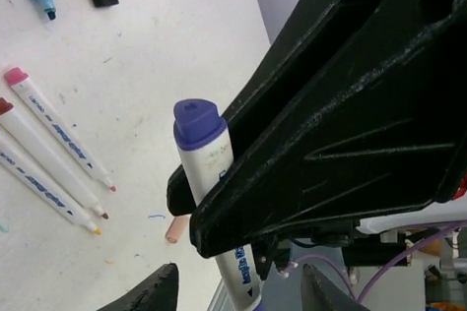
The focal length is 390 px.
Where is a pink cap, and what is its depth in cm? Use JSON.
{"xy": [14, 77], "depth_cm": 24.1}
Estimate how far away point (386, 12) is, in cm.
8.6
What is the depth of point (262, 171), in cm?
9.5
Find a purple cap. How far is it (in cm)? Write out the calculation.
Position in the image: (199, 124)
Edge pixels: (181, 100), (207, 142)
Size in the image = √((207 - 181)² + (142 - 100)²) = 49 px
True size ≈ 1.2 cm
Depth = focal length · true size / size in the image = 390 · 1.2 / 49 = 9.6 cm
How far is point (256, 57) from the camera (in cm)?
61.7
